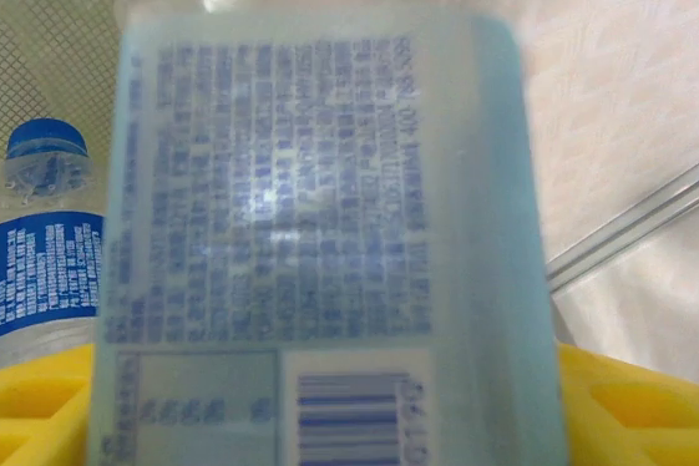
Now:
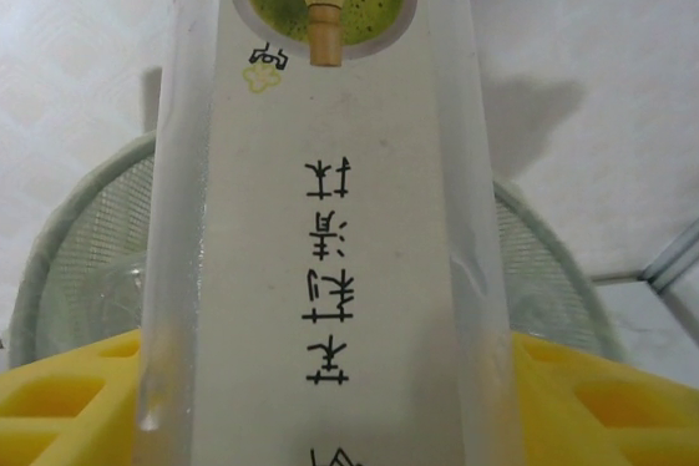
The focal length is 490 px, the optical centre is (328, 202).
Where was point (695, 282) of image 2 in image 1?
[575, 293]
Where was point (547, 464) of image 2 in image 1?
on the gripper
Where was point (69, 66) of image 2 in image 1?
out of view
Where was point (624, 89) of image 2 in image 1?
[577, 75]
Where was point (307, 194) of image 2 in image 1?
out of view
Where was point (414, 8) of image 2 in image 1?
out of view
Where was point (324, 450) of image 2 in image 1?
out of view
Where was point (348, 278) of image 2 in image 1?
out of view
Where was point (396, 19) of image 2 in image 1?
out of view
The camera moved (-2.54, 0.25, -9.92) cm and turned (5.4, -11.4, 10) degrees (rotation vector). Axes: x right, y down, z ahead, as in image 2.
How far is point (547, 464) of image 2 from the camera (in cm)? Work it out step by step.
Match in image 1: it moves with the camera, so can't triangulate
Depth ≈ 6.7 cm
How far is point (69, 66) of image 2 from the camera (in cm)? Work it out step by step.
Match in image 1: out of view, so can't triangulate
Depth ≈ 27.7 cm
